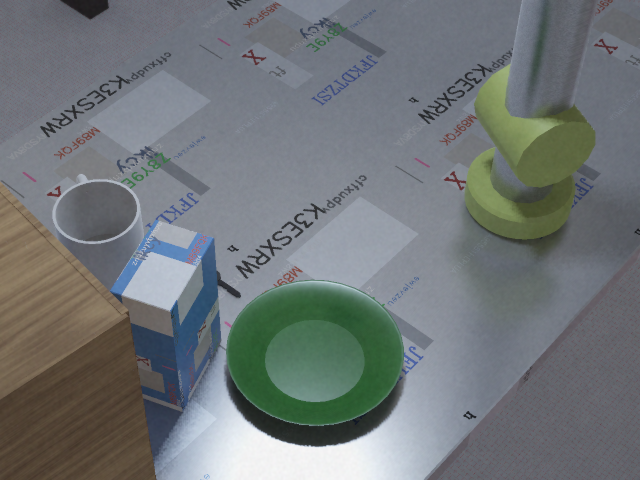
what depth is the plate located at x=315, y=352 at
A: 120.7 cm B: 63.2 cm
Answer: A
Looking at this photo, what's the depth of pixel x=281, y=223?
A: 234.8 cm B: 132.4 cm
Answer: B
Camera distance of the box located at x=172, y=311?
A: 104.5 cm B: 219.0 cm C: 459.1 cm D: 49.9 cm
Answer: A
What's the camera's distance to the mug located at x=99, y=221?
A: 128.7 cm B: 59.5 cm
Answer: A
